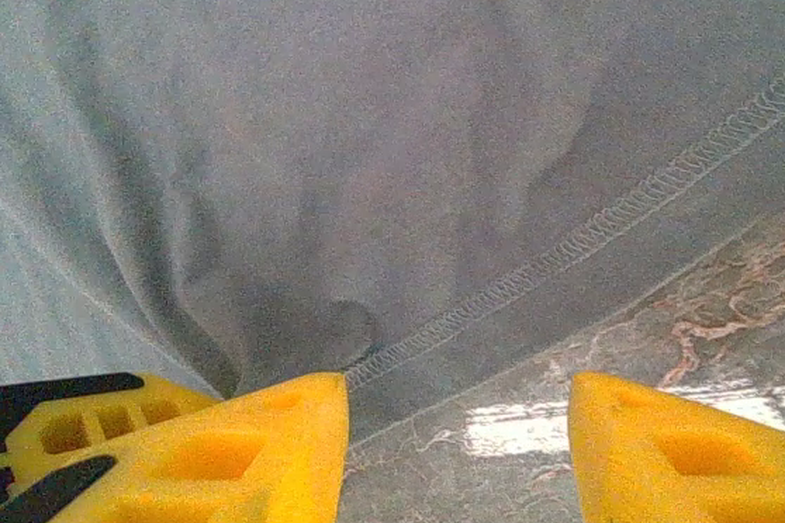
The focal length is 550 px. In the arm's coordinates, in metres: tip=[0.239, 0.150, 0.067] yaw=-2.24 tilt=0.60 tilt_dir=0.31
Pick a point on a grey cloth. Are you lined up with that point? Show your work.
Grey cloth: at (311, 100)
Going straight down, the gripper lands at: (558, 307)
Error right in the image ≈ -0.079 m
Error up in the image ≈ 0.053 m
Image right, in the arm's axes = (cos(yaw), sin(yaw)) = (cos(-2.24), sin(-2.24)) = (-0.620, -0.784)
Image up, in the arm's axes = (-sin(yaw), cos(yaw)) = (0.784, -0.620)
Move = error right × image right + error up × image up = -0.079 × (-0.620, -0.784) + 0.053 × (0.784, -0.620) = (0.091, 0.029) m
Target = tip + move = (0.239, 0.150) + (0.091, 0.029) = (0.330, 0.179) m
Distance to move = √(0.091² + 0.029²) = 0.096 m
Lined up (within 0.02 m)? 0.096 ≥ 0.02, so no
